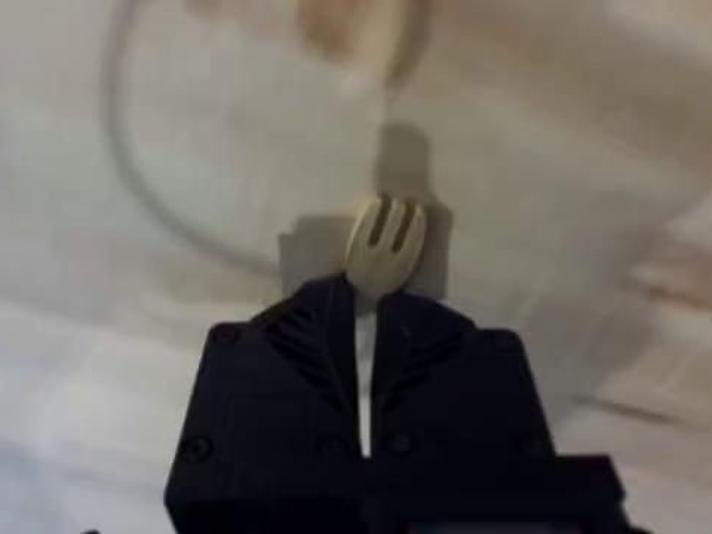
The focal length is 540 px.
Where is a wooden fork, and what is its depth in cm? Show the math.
Pixel: (383, 245)
Opposite edges: (348, 238), (418, 257)
Size in the image = sqrt((418 - 348)**2 + (257 - 238)**2) = 73 px
Real size ~ 2.7 cm
Depth = focal length * real size / size in the image = 540 * 2.7 / 73 = 20.0 cm
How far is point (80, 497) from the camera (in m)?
0.288
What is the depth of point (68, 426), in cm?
25.7
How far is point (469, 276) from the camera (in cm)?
20.8
